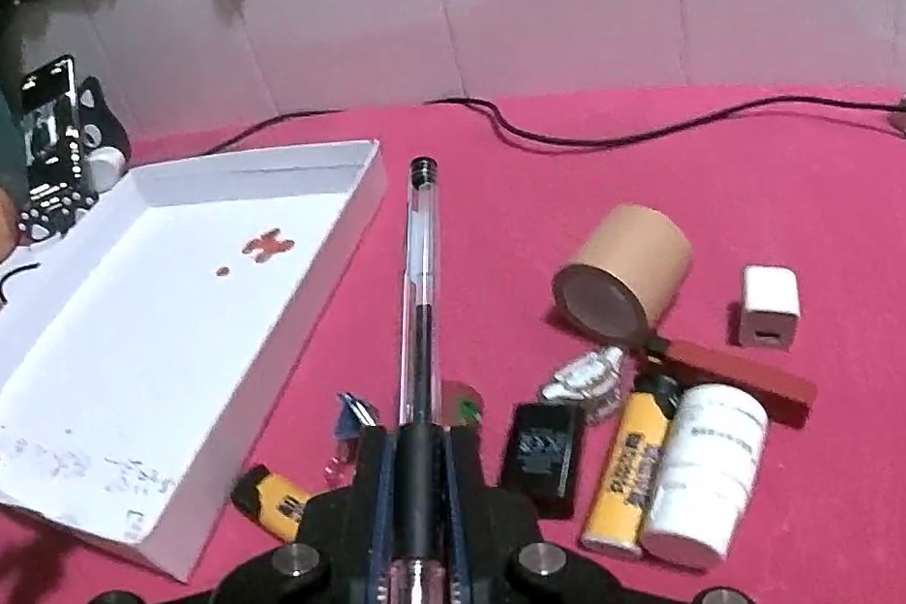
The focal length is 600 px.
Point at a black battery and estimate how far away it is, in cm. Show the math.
Position in the image: (544, 457)
Opposite edges: (503, 451), (579, 463)
Apparent size = sqrt((579 - 503)^2 + (463 - 451)^2) = 77 px
Physical size: about 2.9 cm
Depth = focal length * physical size / apparent size = 600 * 2.9 / 77 = 22.6 cm
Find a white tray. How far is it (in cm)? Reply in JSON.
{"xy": [360, 215], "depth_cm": 37.8}
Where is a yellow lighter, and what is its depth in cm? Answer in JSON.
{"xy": [278, 500], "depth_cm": 23.9}
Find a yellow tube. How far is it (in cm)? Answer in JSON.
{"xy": [631, 471], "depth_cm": 20.6}
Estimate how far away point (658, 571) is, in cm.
18.5
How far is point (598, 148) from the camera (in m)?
0.402
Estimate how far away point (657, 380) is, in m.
0.233
